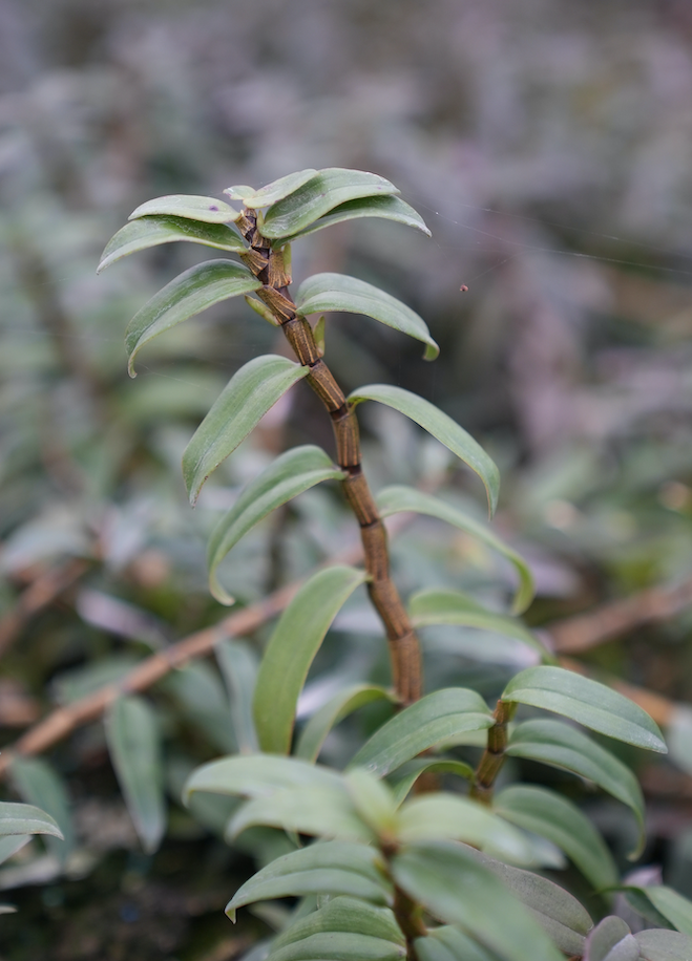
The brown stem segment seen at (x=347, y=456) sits 27.6 centimeters from the camera.
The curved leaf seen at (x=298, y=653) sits 28.3 centimeters from the camera.
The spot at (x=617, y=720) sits 25.2 centimeters from the camera.
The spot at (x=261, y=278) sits 25.3 centimeters from the camera.
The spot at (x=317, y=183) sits 25.1 centimeters from the camera.
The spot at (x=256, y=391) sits 25.8 centimeters from the camera.
